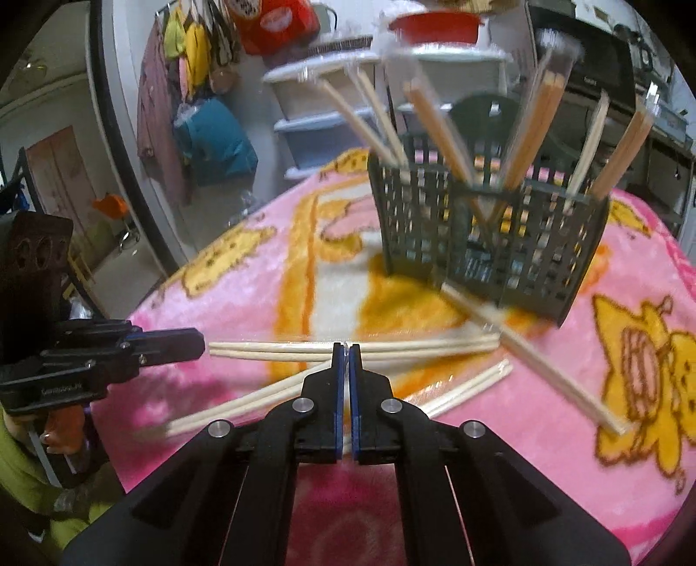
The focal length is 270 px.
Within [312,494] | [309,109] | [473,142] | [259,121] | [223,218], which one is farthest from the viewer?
[223,218]

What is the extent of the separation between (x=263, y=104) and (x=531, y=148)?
1111mm

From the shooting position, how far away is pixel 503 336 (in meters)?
0.166

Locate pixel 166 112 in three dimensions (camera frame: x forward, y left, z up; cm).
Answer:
(78.2, 78.3, 76.2)

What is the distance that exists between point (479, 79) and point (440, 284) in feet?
2.205

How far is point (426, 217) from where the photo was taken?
0.192 m

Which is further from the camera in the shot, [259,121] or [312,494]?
[259,121]

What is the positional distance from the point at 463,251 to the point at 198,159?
1.027m

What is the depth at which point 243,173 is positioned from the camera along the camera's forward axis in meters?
1.007

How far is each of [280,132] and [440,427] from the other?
85.0 centimetres

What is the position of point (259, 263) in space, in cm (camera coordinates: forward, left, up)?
(31.6, 10.5, 2.8)

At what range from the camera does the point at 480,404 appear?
0.140 m

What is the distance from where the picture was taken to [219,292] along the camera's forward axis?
285 mm

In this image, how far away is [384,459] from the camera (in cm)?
6.5

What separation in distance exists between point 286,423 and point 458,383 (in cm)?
12.7

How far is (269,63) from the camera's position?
0.736m

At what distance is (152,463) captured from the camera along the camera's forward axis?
0.129 m

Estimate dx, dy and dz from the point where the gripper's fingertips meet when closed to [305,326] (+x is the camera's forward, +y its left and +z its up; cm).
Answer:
(9.2, 3.5, 0.3)

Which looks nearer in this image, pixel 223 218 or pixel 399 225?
pixel 399 225

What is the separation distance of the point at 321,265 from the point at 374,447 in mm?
233

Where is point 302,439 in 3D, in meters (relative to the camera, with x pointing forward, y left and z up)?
(0.067, 0.012, -0.044)

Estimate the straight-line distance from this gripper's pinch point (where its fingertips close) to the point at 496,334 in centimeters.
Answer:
11.5

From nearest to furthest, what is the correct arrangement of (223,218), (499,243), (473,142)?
(499,243)
(473,142)
(223,218)

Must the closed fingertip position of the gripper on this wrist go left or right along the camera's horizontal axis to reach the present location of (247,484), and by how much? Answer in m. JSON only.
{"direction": "left", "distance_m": 0.024}

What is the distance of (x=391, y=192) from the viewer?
19.7 centimetres

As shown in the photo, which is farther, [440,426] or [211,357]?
[211,357]

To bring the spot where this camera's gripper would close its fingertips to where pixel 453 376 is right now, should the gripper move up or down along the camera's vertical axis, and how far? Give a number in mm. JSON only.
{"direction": "down", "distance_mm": 23}
